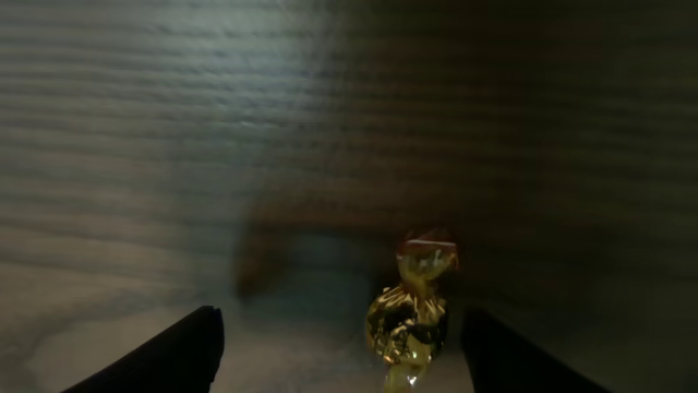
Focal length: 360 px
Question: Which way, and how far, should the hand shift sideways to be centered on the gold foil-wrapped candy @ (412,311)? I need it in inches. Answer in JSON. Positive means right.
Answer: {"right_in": 0.7}

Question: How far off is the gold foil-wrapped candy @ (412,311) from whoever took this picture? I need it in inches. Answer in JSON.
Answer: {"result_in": 3.6}

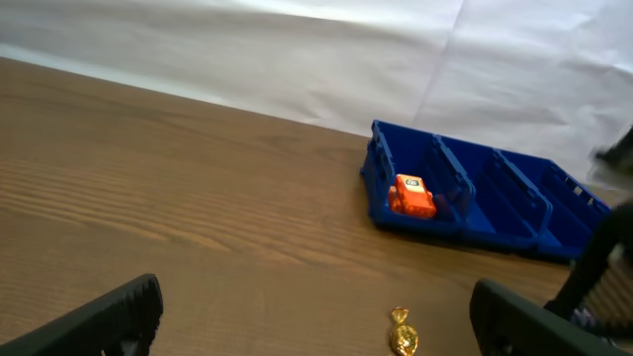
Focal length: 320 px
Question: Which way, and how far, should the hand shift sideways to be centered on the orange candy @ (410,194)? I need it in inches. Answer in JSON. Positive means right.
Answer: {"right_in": 4.2}

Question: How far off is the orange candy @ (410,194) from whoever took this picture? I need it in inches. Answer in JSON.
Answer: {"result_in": 15.5}

